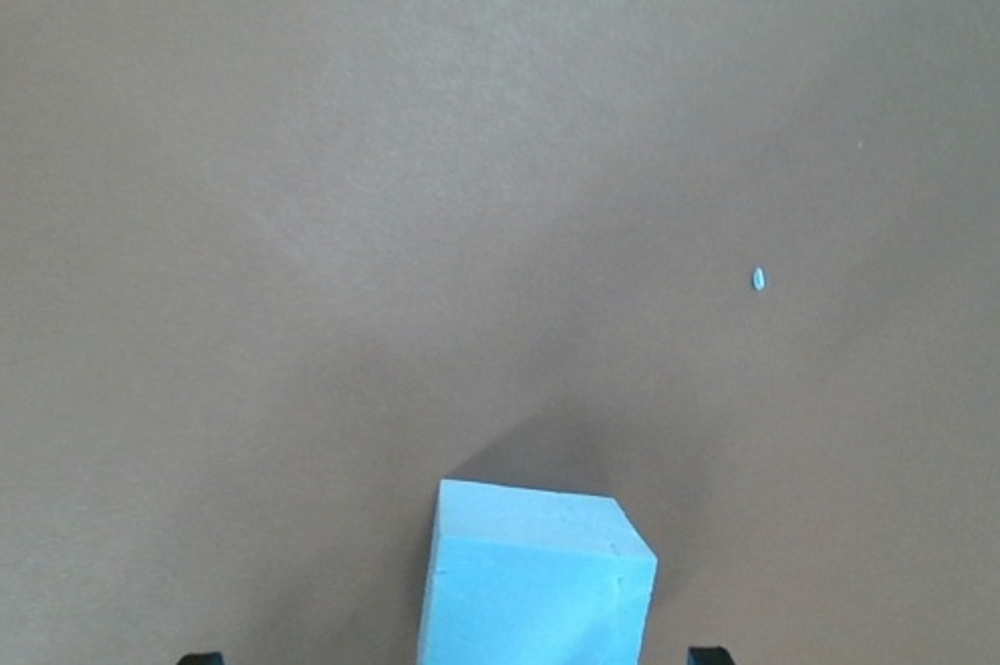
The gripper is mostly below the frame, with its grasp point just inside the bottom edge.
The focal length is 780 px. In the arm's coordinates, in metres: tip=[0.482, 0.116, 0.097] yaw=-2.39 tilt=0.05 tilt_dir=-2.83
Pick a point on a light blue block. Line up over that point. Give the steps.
Light blue block: at (537, 593)
Where the gripper would land: (459, 578)
Gap right in the image: about 0.021 m
Gap up in the image: about -0.006 m
Image right, in the arm's axes = (cos(yaw), sin(yaw)) = (cos(-2.39), sin(-2.39)) = (-0.731, -0.683)
Image up, in the arm's axes = (-sin(yaw), cos(yaw)) = (0.683, -0.731)
Move = gap right * image right + gap up * image up = 0.021 * (-0.731, -0.683) + (-0.006) * (0.683, -0.731) = (-0.019, -0.010) m
New position = tip + move = (0.482, 0.116) + (-0.019, -0.010) = (0.463, 0.106) m
Length of the move = sqrt((-0.019)^2 + (-0.010)^2) = 0.021 m
Already lined up (within 0.02 m)? 0.021 >= 0.02, so no
